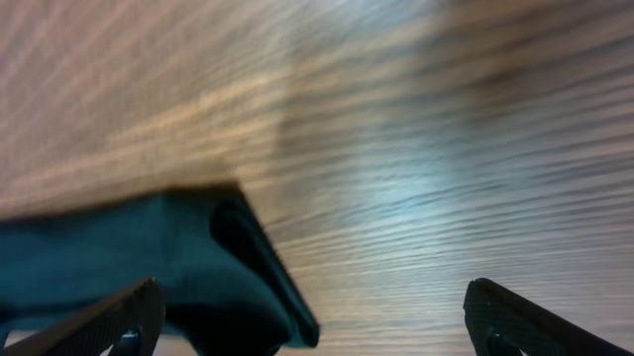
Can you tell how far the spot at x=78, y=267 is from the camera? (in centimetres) It's roughly 25.9 cm from the lens.
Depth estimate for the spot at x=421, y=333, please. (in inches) That's 7.6 in.
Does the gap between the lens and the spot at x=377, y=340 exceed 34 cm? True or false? False
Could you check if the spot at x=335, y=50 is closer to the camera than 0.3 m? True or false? True
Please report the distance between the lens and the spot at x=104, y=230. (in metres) The spot at x=104, y=230 sits about 0.234 m away.
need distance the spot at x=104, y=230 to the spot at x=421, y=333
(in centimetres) approx 22.9 cm
